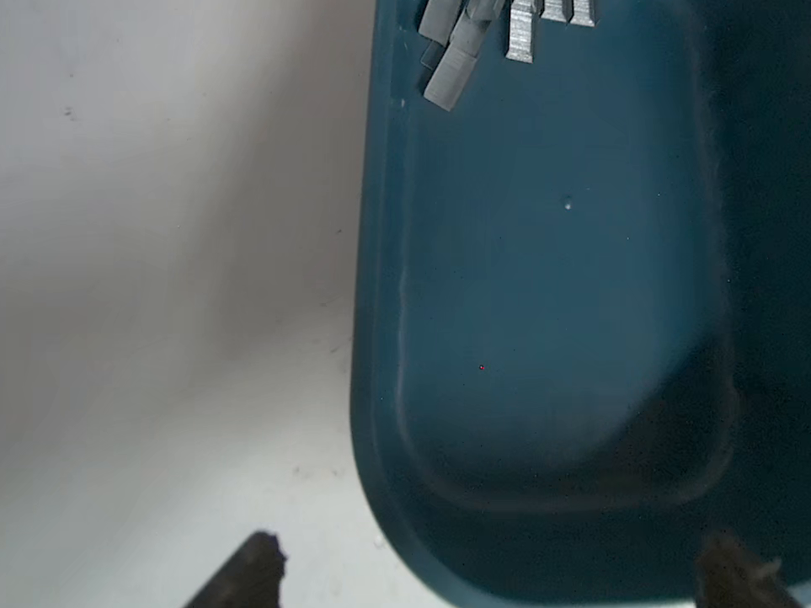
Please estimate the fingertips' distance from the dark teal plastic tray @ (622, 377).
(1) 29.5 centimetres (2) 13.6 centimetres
2
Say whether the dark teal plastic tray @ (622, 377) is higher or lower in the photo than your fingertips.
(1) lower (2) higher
2
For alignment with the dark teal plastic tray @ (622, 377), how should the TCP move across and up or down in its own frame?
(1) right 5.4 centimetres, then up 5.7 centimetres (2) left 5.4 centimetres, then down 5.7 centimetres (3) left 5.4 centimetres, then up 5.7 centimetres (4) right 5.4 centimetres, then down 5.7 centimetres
4
